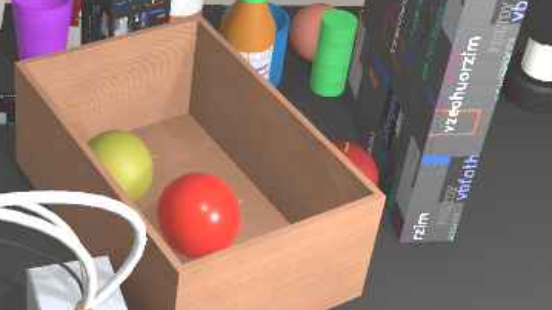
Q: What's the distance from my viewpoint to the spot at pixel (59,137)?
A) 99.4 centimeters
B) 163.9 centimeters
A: A
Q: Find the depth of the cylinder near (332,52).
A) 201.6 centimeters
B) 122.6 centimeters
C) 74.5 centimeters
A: B
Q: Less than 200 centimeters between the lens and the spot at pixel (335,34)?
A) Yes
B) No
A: A
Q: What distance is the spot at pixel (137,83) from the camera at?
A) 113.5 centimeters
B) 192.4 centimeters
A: A
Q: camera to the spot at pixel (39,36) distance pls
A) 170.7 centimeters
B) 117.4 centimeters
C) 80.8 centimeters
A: B
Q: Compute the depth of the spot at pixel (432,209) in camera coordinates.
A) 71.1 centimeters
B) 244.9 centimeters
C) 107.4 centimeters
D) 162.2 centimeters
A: C
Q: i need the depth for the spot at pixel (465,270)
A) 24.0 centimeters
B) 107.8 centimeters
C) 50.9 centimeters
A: B
